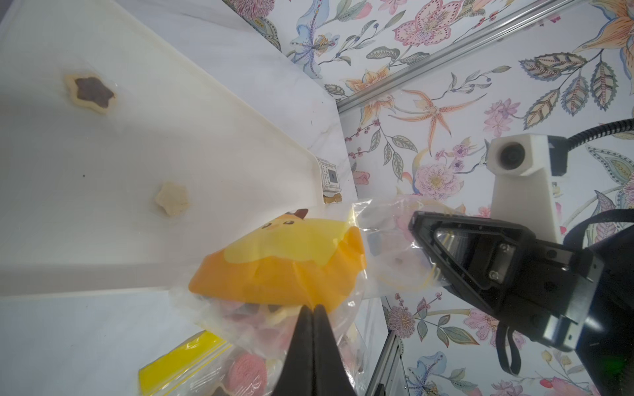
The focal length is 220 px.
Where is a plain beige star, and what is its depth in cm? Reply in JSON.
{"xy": [172, 199], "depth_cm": 21.3}
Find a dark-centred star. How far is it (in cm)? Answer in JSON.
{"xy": [91, 91], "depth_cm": 17.9}
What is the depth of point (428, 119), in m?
0.68
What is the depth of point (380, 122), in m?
0.76
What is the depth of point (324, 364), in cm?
6.4
